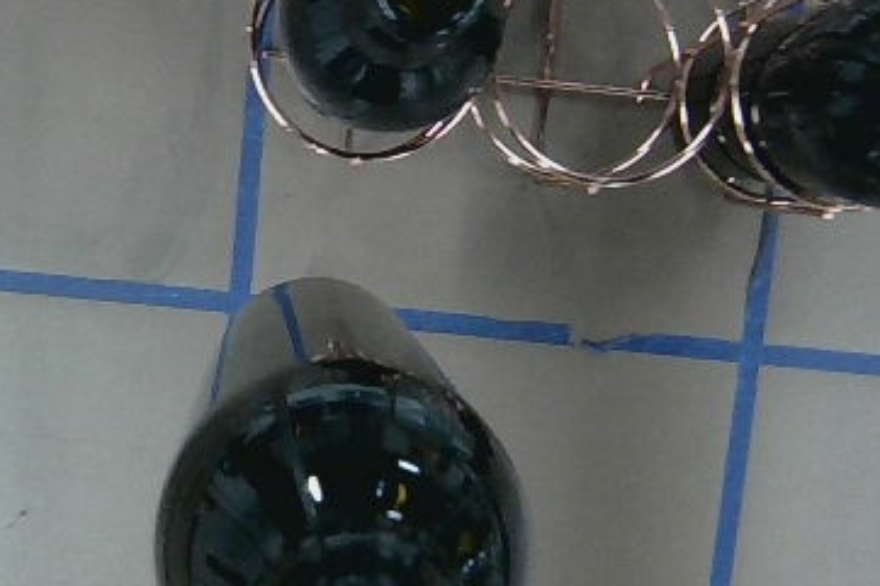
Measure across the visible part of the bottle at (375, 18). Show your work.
Actual size ~ 6.8 cm
Edge pixels: (280, 18), (501, 18)
Size in pixels = 501 - 280 = 221 px
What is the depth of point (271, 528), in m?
0.189
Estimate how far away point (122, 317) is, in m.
0.522
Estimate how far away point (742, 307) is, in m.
0.518
